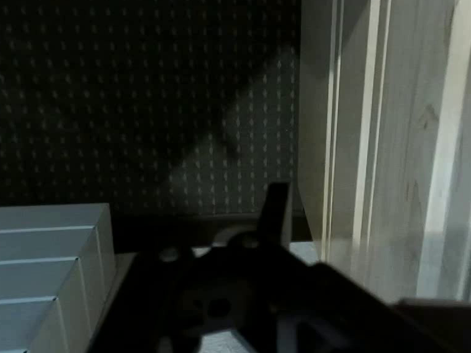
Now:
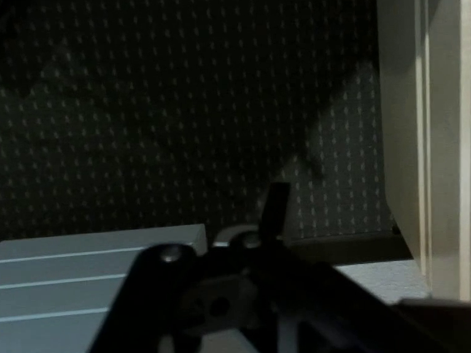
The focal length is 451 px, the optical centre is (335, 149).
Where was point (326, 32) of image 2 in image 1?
[250, 12]
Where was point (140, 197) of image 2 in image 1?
[39, 165]
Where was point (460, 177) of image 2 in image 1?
[353, 204]
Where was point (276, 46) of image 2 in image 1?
[195, 20]
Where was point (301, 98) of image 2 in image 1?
[220, 76]
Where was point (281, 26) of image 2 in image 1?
[202, 0]
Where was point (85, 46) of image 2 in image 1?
out of view
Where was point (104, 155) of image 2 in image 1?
out of view
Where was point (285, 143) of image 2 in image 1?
[200, 121]
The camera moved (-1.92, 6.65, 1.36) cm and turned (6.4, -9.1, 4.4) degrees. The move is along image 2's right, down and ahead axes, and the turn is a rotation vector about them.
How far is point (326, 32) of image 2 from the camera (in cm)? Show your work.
Same point in image 1: (250, 12)
Lens distortion: small
Corrected for the turn = (250, 12) rotated by (-6.4, 9.1, -4.4) degrees = (316, 71)
Parallax in y = 71 - 32 = 39 px
Pixels from centre = 71 - 149 = -78 px
Depth = (focal length · move down - pixels from centre · move ahead) / parallax = (451 · 6.65 - (-78) · 1.36) / 39 = (2999.15 - (-106.08)) / 39 = 3105.23 / 39 = 79.6 cm
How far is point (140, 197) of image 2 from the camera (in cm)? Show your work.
Same point in image 1: (39, 165)
Lens distortion: small
Corrected for the turn = (39, 165) rotated by (-6.4, 9.1, -4.4) degrees = (133, 231)
Parallax in y = 231 - 197 = 34 px
Pixels from centre = 231 - 149 = 82 px
Depth = (focal length · move down - pixels from centre · move ahead) / parallax = (451 · 6.65 - 82 · 1.36) / 34 = (2999.15 - 111.52) / 34 = 2887.63 / 34 = 84.9 cm
